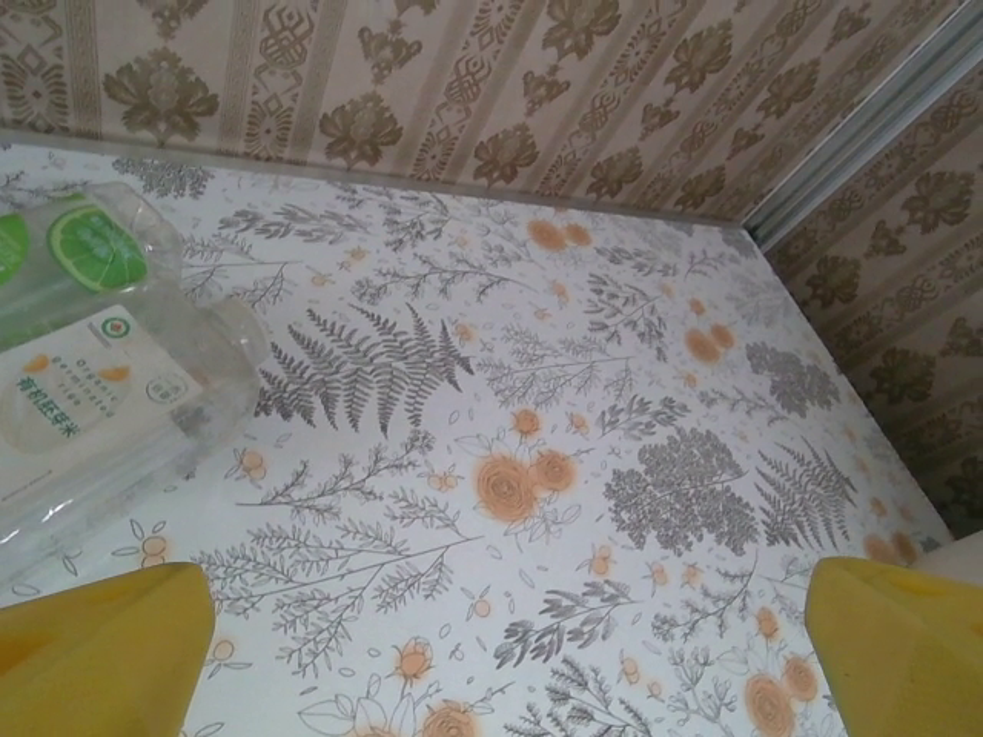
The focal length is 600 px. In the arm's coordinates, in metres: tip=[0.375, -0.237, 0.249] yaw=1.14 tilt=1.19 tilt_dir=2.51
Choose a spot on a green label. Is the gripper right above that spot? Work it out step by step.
Green label: at (16, 241)
Spot straight below the gripper: below the image
Error right in the image ≈ -0.164 m
Error up in the image ≈ 0.183 m
Image right, in the arm's axes = (cos(yaw), sin(yaw)) = (cos(1.14), sin(1.14)) = (0.418, 0.909)
Image up, in the arm's axes = (-sin(yaw), cos(yaw)) = (-0.909, 0.418)
Move = error right × image right + error up × image up = -0.164 × (0.418, 0.909) + 0.183 × (-0.909, 0.418) = (-0.235, -0.073) m
Target = tip + move = (0.375, -0.237) + (-0.235, -0.073) = (0.140, -0.310) m
Distance to move = √((-0.235)² + (-0.073)²) = 0.246 m
Lined up (within 0.02 m)? 0.246 ≥ 0.02, so no
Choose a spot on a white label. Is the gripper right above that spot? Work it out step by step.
White label: at (86, 387)
Spot straight below the gripper: below the image
Error right in the image ≈ -0.114 m
Error up in the image ≈ 0.123 m
Image right, in the arm's axes = (cos(yaw), sin(yaw)) = (cos(1.14), sin(1.14)) = (0.418, 0.909)
Image up, in the arm's axes = (-sin(yaw), cos(yaw)) = (-0.909, 0.418)
Move = error right × image right + error up × image up = -0.114 × (0.418, 0.909) + 0.123 × (-0.909, 0.418) = (-0.159, -0.052) m
Target = tip + move = (0.375, -0.237) + (-0.159, -0.052) = (0.216, -0.289) m
Distance to move = √((-0.159)² + (-0.052)²) = 0.167 m
Lined up (within 0.02 m)? 0.167 ≥ 0.02, so no
